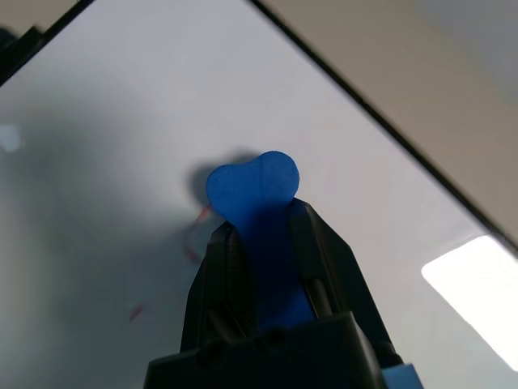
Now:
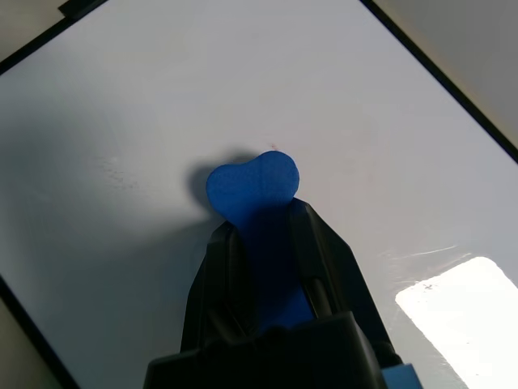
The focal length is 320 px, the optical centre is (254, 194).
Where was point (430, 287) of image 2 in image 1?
hidden
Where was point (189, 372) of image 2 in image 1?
on the gripper
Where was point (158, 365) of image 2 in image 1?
on the gripper
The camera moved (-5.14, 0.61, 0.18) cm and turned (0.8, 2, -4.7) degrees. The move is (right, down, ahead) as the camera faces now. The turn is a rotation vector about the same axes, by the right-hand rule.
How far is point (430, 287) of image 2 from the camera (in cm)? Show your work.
Match in image 1: hidden, so can't triangulate
Estimated depth ≈ 16.2 cm
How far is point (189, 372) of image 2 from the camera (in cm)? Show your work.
Match in image 1: it moves with the camera, so can't triangulate
Estimated depth ≈ 6.6 cm
